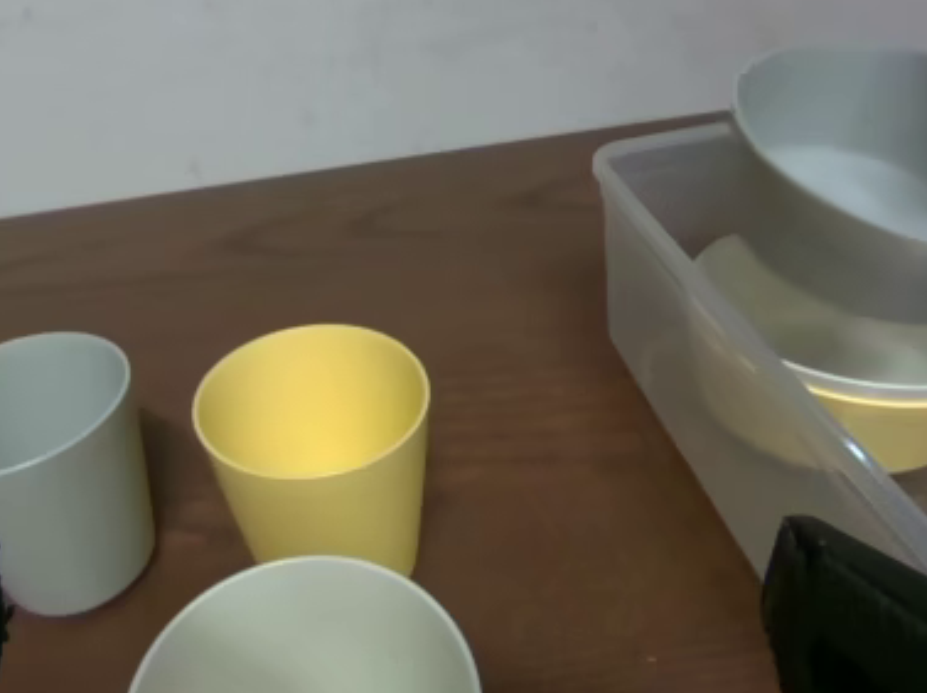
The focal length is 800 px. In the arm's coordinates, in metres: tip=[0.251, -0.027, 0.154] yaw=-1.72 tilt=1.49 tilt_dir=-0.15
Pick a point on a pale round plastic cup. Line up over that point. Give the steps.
Pale round plastic cup: at (315, 640)
Spot straight below the gripper: below the image
Gap right in the image: about -0.022 m
Gap up in the image: about 0.068 m
Image right, in the arm's axes = (cos(yaw), sin(yaw)) = (cos(-1.72), sin(-1.72)) = (-0.149, -0.989)
Image up, in the arm's axes = (-sin(yaw), cos(yaw)) = (0.989, -0.149)
Move = gap right * image right + gap up * image up = -0.022 * (-0.149, -0.989) + 0.068 * (0.989, -0.149) = (0.071, 0.012) m
New position = tip + move = (0.251, -0.027) + (0.071, 0.012) = (0.322, -0.015) m
Distance to move = sqrt(0.071^2 + 0.012^2) = 0.072 m
Lined up before moving (within 0.02 m)? 0.072 >= 0.02, so no
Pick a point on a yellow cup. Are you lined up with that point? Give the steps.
Yellow cup: at (308, 406)
Spot straight below the gripper: below the image
Gap right in the image: about -0.032 m
Gap up in the image: about 0.169 m
Image right, in the arm's axes = (cos(yaw), sin(yaw)) = (cos(-1.72), sin(-1.72)) = (-0.149, -0.989)
Image up, in the arm's axes = (-sin(yaw), cos(yaw)) = (0.989, -0.149)
Move = gap right * image right + gap up * image up = -0.032 * (-0.149, -0.989) + 0.169 * (0.989, -0.149) = (0.172, 0.006) m
New position = tip + move = (0.251, -0.027) + (0.172, 0.006) = (0.423, -0.021) m
Distance to move = sqrt(0.172^2 + 0.006^2) = 0.172 m
Lined up (within 0.02 m)? 0.172 >= 0.02, so no
